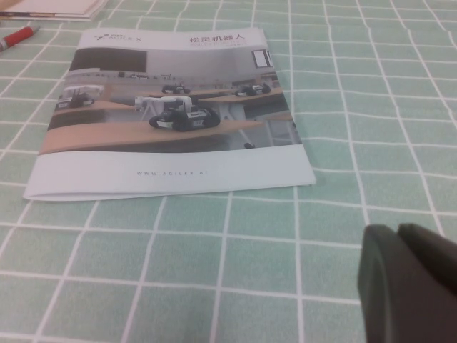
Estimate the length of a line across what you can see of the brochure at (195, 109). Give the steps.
True size: about 21.2 cm
Edges: (52, 116), (287, 105)
Apparent size = sqrt((287 - 52)^2 + (116 - 105)^2) = 235 px
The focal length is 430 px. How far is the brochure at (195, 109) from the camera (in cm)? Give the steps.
Distance from the camera = focal length * true size / apparent size = 430 * 21.2 / 235 = 38.8 cm
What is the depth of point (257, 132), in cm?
37.4
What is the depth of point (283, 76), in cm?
45.2
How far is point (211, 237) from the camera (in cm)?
28.7
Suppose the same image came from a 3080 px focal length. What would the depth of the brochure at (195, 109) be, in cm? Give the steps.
Distance from the camera = focal length * true size / apparent size = 3080 * 21.2 / 235 = 277.9 cm
